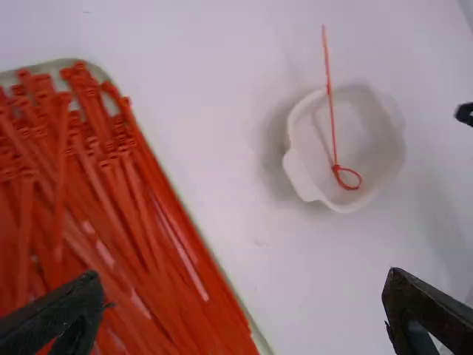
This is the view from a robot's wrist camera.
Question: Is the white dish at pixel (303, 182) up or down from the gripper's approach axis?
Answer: Down

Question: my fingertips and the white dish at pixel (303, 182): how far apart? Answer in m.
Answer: About 0.223 m

